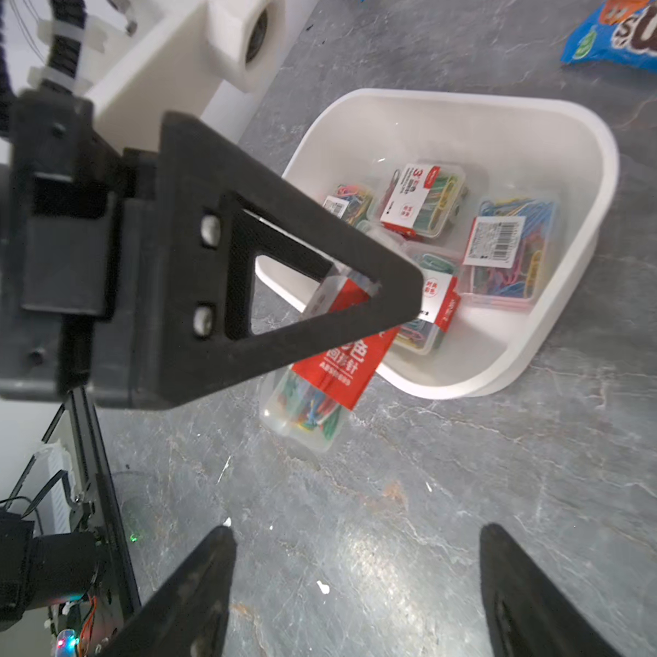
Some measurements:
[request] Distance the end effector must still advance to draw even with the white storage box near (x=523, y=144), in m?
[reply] 0.179 m
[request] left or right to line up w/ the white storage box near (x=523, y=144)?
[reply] right
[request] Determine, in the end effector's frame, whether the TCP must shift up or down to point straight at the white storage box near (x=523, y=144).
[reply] up
